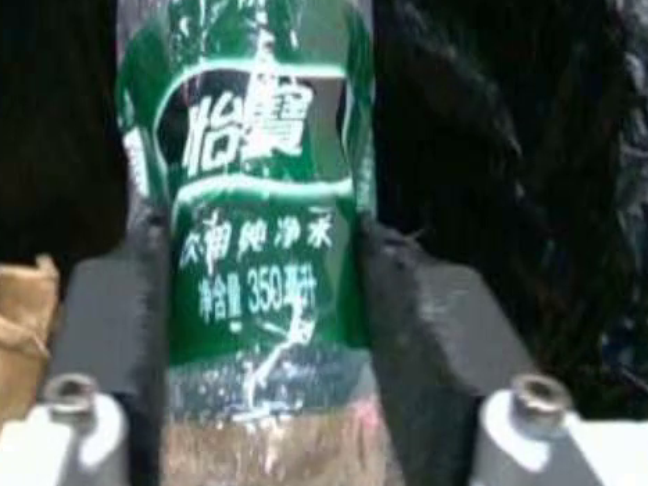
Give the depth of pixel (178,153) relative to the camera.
about 4.9 inches
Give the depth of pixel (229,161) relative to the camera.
about 4.8 inches
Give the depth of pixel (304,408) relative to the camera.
about 4.7 inches
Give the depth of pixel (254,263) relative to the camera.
about 4.7 inches
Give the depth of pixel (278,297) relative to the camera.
about 4.7 inches
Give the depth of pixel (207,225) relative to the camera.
about 4.8 inches
